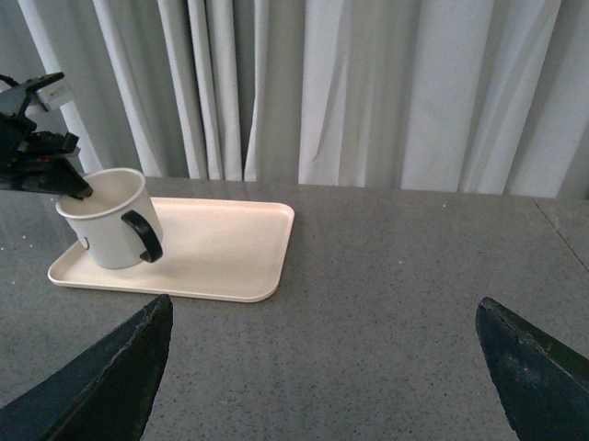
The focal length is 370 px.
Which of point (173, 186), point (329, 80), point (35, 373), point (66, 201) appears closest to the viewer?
point (35, 373)

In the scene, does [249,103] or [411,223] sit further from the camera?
[249,103]

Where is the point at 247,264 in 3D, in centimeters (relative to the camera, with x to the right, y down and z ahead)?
(-6.5, 5.4, 50.1)

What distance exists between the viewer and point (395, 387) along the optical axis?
1.114 ft

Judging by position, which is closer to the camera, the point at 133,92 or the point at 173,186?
the point at 133,92

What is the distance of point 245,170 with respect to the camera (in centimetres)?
71.5

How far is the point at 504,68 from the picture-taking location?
52.2 cm

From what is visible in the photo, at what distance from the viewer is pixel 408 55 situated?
56.7 cm

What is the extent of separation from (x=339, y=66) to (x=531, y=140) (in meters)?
0.338

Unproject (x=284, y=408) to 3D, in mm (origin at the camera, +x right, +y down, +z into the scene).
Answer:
(-9, 163, 324)

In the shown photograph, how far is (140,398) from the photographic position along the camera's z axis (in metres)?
0.082

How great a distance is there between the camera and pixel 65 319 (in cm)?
42.0

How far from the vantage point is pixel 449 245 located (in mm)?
530

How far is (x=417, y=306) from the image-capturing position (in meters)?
0.427

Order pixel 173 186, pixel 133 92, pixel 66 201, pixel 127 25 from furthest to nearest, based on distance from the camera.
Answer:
1. pixel 173 186
2. pixel 133 92
3. pixel 127 25
4. pixel 66 201

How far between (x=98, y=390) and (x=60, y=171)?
389 mm

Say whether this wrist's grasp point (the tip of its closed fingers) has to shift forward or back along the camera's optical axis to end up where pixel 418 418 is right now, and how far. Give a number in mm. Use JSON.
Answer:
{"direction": "forward", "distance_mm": 213}

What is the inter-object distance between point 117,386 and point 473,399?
1.135 feet

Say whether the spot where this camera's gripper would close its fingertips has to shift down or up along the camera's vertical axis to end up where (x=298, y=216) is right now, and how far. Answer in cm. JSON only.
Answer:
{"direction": "up", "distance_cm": 3.7}

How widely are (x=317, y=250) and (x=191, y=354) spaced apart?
0.226 m

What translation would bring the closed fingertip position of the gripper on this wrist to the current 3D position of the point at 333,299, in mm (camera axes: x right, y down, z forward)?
(39, 67, 340)

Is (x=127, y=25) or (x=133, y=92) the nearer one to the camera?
(x=127, y=25)

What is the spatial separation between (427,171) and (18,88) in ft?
1.911

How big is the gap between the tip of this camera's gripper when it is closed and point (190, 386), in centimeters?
29.6

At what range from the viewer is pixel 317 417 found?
31.6cm

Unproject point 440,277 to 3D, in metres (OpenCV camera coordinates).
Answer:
(0.188, 0.067, 0.471)

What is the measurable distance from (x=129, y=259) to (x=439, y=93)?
503 millimetres
